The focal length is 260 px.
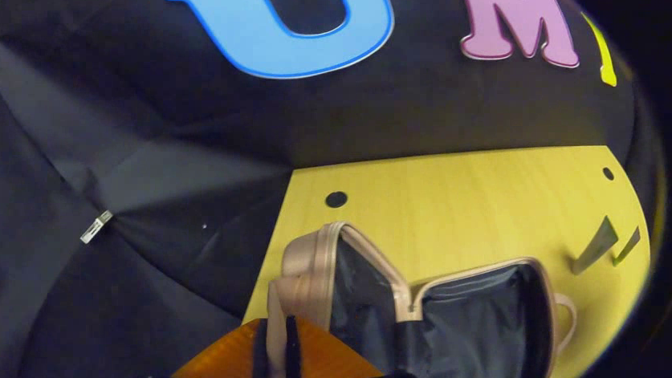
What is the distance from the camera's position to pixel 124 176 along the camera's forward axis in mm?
499

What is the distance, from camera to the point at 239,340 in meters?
0.105

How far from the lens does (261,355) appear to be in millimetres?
95

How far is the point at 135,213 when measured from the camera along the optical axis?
532 millimetres

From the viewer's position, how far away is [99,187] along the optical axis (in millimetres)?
457

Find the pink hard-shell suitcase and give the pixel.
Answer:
[455,333]
